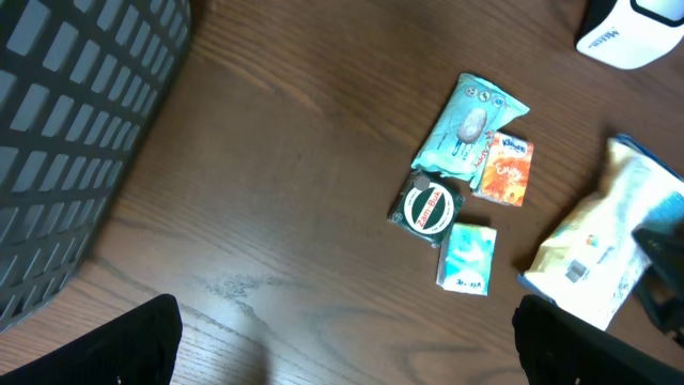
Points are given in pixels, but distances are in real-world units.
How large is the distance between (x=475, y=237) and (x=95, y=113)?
14.23 inches

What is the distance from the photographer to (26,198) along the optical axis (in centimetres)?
20.7

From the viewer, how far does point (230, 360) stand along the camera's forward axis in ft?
1.23

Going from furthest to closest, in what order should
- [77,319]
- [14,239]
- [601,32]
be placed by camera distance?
[601,32], [77,319], [14,239]

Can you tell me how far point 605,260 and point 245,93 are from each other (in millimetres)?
434

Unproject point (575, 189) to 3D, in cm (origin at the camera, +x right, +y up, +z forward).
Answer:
(28.6, 0.4, 42.6)

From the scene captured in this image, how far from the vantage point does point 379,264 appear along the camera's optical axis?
1.296 ft

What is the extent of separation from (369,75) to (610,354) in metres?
0.37

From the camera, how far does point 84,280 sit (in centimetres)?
35.7

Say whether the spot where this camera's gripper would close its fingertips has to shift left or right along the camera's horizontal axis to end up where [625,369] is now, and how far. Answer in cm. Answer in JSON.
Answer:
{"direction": "right", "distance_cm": 5.0}

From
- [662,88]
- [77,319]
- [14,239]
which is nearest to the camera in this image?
[14,239]

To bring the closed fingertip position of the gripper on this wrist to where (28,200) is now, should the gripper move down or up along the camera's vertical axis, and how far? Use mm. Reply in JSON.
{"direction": "up", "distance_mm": 29}

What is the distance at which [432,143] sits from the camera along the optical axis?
0.38 m

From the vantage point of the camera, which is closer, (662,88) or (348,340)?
(348,340)

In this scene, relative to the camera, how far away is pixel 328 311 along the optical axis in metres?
0.39

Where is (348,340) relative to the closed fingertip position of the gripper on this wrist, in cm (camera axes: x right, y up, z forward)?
(0.6, -13.3, 29.6)

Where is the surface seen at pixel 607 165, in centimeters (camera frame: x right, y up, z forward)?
(32.3, 3.4, 42.2)

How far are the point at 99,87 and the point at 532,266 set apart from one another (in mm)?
446

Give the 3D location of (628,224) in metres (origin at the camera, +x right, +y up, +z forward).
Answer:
(0.308, -0.034, 0.373)

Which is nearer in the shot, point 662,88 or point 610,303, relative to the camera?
point 610,303

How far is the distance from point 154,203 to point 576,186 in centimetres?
49.3

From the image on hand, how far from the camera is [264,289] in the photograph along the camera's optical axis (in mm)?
380

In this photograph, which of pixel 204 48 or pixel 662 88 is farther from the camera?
pixel 662 88

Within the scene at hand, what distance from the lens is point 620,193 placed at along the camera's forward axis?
0.37 m

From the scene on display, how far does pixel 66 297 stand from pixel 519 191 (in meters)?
0.49

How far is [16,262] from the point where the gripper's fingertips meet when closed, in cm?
25.5

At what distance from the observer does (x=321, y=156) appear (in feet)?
1.27
